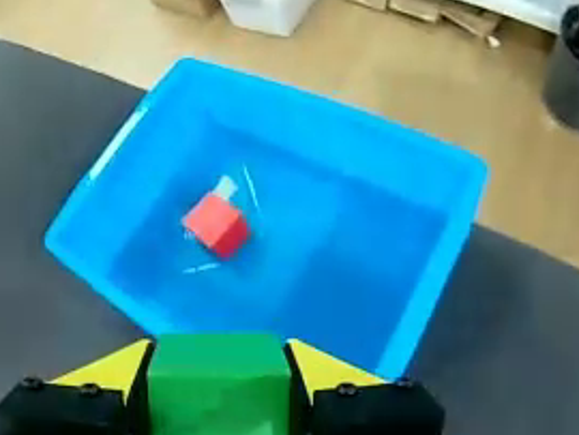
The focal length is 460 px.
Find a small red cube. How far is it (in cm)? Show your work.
Location: (217, 223)
Edges: (198, 204), (239, 245)
Apparent size = sqrt((239 - 198)^2 + (245 - 204)^2) = 58 px
Real size ≈ 3.8 cm
Depth = focal length * real size / apparent size = 460 * 3.8 / 58 = 30.1 cm
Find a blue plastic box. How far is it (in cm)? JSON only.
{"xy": [357, 202], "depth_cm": 30.4}
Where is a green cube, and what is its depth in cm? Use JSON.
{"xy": [217, 384], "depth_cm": 9.5}
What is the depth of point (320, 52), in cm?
134.3
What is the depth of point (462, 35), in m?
1.227
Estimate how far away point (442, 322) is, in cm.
25.2
